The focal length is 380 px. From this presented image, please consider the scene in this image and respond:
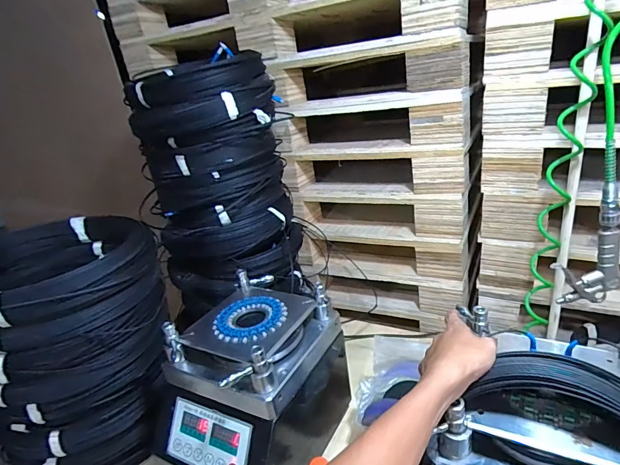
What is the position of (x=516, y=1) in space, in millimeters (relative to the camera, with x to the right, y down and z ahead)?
(392, -438, 695)

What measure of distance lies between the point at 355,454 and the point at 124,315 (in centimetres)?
50.8

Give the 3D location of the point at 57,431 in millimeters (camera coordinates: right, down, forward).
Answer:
(-403, 320, 656)

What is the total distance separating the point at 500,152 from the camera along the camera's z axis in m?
0.802

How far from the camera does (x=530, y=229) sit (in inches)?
32.47

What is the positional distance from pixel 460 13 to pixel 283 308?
0.690m

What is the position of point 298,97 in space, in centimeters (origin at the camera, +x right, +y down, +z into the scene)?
(-2.9, -37.2, 106.6)

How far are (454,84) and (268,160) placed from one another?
0.459m

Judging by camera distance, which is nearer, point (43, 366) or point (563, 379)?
point (563, 379)

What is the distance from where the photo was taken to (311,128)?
137.5cm

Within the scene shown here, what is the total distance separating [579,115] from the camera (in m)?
0.661

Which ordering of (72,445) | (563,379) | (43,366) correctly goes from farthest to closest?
(72,445) → (43,366) → (563,379)

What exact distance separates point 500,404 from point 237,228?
666 mm

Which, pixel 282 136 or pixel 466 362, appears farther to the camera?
pixel 282 136

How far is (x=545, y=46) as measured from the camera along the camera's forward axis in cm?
71.2

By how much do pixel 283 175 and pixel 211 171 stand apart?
0.256 metres

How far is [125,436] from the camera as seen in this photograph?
0.717 meters

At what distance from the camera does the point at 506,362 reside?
16.06 inches

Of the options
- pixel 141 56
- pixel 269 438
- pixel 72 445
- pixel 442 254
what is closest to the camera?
pixel 269 438

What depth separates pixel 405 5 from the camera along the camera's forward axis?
31.32 inches

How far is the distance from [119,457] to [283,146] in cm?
77.8

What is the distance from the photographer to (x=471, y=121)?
0.924 metres

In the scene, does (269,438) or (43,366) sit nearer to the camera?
(269,438)
